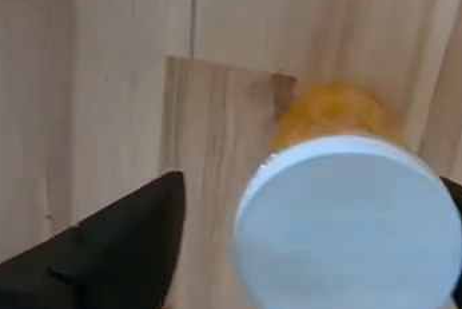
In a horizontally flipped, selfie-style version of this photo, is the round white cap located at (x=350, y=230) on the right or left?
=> Left.
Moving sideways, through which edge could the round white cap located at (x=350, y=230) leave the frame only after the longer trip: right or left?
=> Left.
